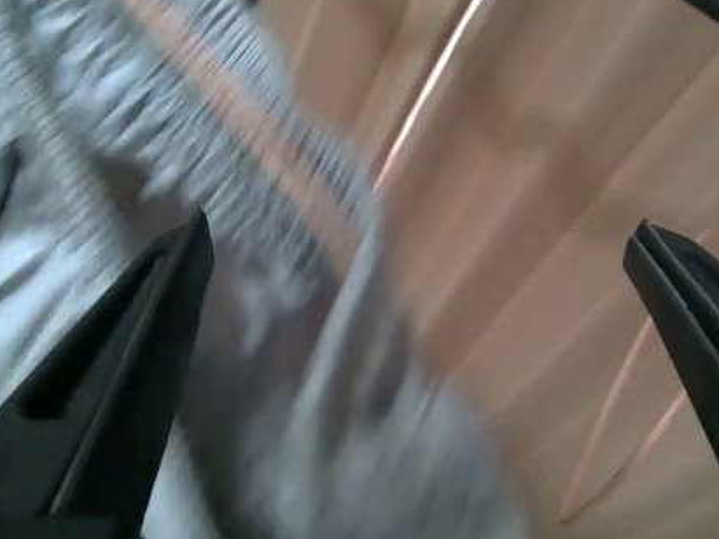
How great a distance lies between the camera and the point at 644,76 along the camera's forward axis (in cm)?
59.2

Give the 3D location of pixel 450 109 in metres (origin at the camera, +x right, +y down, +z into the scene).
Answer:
(0.120, -0.211, 0.743)

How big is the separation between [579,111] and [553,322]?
1.013 ft

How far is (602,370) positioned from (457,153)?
370 millimetres

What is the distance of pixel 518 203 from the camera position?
755 mm

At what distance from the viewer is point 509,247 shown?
2.614 feet

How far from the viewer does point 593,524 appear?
929mm

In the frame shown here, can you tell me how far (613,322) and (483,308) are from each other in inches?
7.56

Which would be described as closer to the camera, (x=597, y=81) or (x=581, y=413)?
(x=597, y=81)

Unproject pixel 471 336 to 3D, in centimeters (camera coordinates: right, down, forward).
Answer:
(18.1, 10.9, 91.5)

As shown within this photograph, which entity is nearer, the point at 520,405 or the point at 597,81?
the point at 597,81

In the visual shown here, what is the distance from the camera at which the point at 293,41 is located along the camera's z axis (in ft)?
2.735

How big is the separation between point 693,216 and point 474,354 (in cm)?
40.5

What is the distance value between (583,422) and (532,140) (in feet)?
1.456

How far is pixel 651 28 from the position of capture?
0.567 metres

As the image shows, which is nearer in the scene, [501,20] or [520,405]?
[501,20]

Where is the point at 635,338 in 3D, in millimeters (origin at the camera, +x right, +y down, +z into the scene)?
(372, 93, 749)

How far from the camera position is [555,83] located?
0.650 meters

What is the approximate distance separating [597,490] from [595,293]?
361 millimetres

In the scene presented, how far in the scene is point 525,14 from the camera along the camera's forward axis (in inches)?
24.89

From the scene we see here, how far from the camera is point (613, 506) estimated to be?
0.888 m
